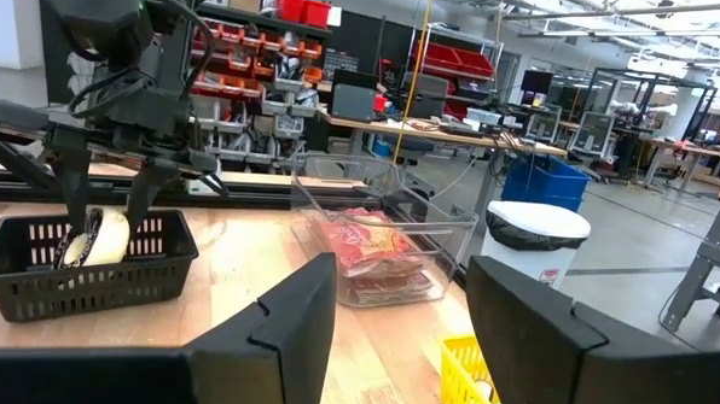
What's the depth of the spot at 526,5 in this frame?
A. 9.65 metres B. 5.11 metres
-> B. 5.11 metres
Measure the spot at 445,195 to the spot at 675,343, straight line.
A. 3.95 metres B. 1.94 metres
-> B. 1.94 metres
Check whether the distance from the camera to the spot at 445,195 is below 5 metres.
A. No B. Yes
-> B. Yes
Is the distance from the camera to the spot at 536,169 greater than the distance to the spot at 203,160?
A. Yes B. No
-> A. Yes
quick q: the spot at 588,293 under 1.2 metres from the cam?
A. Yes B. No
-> B. No
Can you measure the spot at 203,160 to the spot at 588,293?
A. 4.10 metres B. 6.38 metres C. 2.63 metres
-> C. 2.63 metres
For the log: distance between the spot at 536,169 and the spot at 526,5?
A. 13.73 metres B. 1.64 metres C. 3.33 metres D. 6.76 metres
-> C. 3.33 metres
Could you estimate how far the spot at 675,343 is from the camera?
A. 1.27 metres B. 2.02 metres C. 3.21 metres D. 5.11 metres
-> B. 2.02 metres
